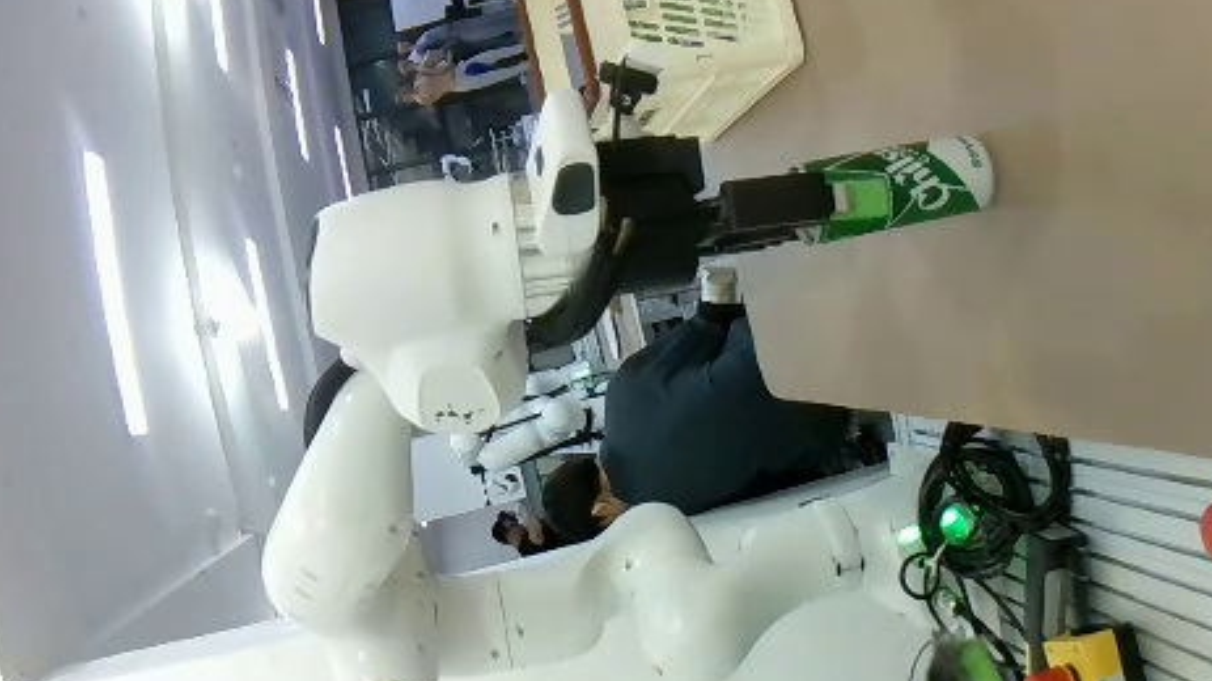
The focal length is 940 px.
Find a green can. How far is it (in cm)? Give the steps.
Location: (917, 182)
Opposite edges: (889, 148), (905, 225)
Apparent size = sqrt((905 - 889)**2 + (225 - 148)**2) = 79 px
True size ~ 5.1 cm
Depth = focal length * true size / apparent size = 940 * 5.1 / 79 = 60.7 cm
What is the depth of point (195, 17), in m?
4.246
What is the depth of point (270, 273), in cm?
509.9
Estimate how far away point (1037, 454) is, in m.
0.877
